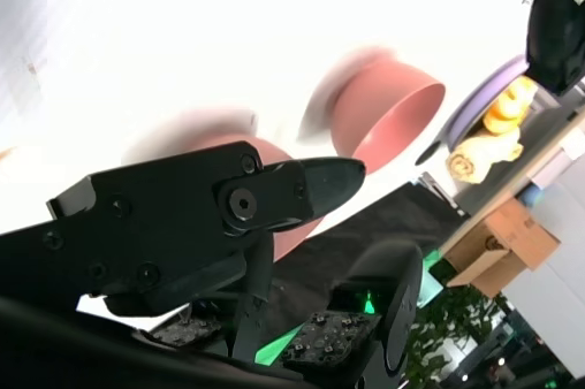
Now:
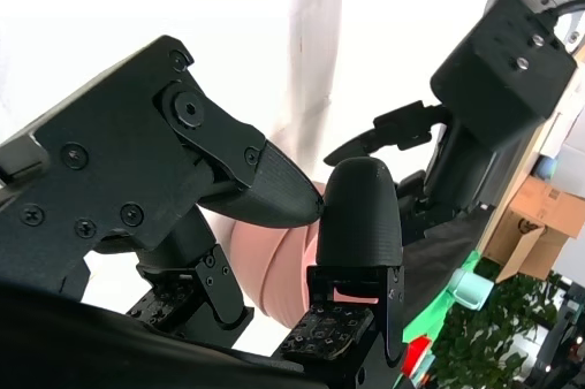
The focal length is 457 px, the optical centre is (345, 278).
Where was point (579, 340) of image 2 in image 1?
[501, 361]
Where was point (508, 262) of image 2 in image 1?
[464, 271]
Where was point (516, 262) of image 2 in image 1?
[471, 274]
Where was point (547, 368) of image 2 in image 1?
[464, 377]
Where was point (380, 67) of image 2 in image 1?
[407, 41]
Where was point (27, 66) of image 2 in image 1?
out of view
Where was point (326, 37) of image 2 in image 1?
out of view
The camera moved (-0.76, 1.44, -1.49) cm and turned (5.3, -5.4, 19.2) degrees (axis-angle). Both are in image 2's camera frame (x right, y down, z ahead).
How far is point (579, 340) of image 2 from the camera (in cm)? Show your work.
Same point in image 1: (501, 361)
Lens distortion: small
Without the rotation = (501, 361) rotated by (-5.3, 5.4, -19.2) degrees = (580, 342)
Disparity in y = 342 - 340 = 2 px, too small to triangulate
Estimated depth ≈ 486.8 cm
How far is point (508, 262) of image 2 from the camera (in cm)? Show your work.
Same point in image 1: (464, 271)
Lens distortion: small
Without the rotation = (464, 271) rotated by (-5.3, 5.4, -19.2) degrees = (508, 266)
Disparity in y = 266 - 262 = 4 px, too small to triangulate
Estimated depth ≈ 205.1 cm
